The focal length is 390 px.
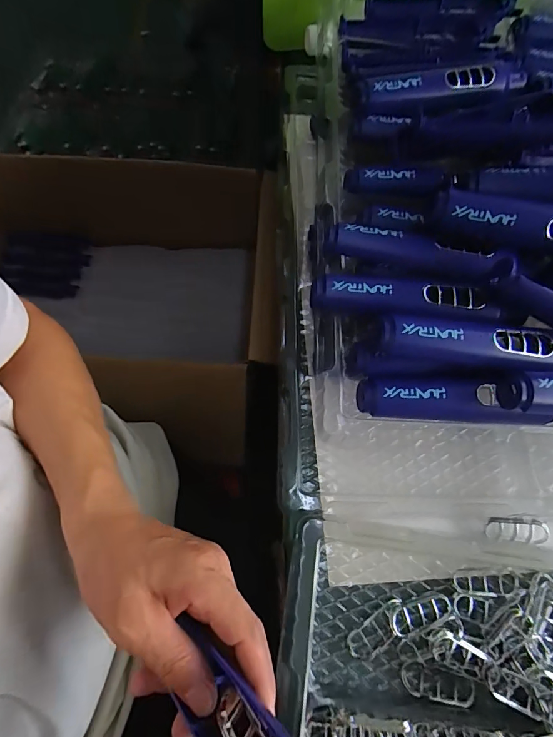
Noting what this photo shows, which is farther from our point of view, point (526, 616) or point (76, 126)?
point (76, 126)

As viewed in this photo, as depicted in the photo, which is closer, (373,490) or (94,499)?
(94,499)

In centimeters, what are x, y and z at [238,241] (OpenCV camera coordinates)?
(-8.0, -26.3, 81.4)

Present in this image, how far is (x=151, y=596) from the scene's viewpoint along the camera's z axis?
0.745ft

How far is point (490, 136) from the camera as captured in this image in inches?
14.65

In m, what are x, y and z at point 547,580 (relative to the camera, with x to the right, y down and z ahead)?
(0.214, 0.167, 0.310)

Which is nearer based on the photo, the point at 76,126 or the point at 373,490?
the point at 373,490

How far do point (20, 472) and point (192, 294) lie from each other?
52.6cm

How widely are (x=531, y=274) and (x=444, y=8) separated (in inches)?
15.00

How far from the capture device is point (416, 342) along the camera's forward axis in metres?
0.286

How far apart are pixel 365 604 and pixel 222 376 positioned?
1.015 ft

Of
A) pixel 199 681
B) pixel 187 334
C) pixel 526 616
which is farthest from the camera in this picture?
pixel 187 334

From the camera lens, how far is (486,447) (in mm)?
365

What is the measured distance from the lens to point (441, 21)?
0.459 metres

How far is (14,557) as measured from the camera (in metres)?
0.267

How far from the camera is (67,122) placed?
95.6cm

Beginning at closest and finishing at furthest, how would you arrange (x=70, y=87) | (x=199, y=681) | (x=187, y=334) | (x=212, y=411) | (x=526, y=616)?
1. (x=199, y=681)
2. (x=526, y=616)
3. (x=212, y=411)
4. (x=187, y=334)
5. (x=70, y=87)

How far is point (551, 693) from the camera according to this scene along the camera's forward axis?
0.899 feet

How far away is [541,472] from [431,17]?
0.519 meters

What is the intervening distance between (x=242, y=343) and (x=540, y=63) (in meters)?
0.542

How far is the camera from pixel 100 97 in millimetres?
949

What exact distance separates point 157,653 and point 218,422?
328 millimetres

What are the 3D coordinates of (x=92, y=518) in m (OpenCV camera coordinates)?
(-0.120, 0.098, 0.256)
